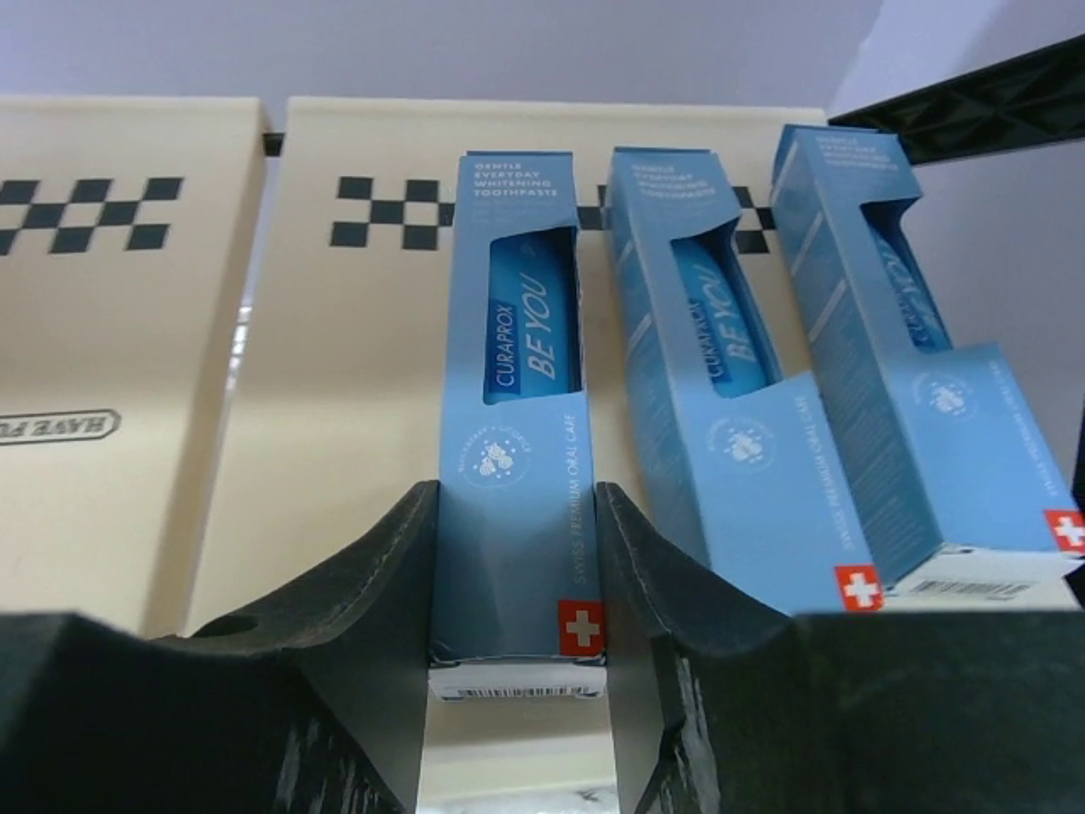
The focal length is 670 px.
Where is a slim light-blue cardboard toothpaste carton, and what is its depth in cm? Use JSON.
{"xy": [517, 609], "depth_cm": 12.5}
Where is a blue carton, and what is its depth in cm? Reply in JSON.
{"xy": [743, 475], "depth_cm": 15.5}
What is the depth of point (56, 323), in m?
0.200
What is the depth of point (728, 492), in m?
0.152
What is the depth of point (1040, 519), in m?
0.154
